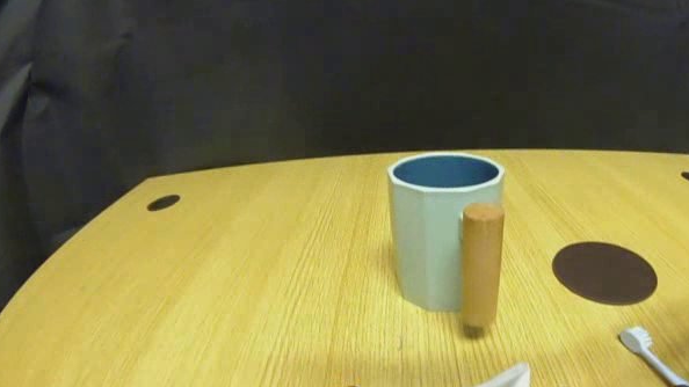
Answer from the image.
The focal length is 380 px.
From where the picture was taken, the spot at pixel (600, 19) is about 420 mm away.
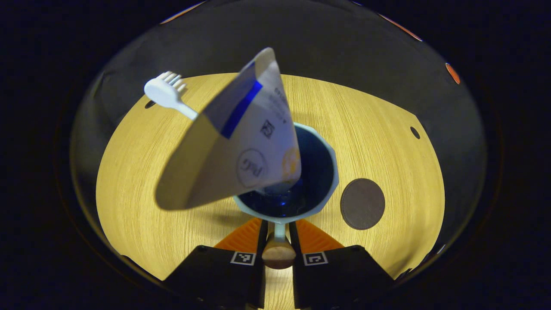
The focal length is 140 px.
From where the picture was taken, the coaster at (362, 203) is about 261 mm away.
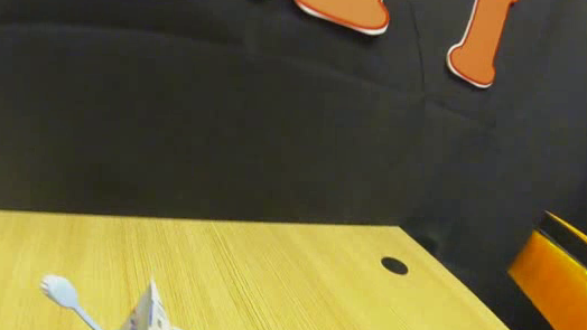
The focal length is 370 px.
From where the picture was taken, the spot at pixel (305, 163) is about 574 mm away.
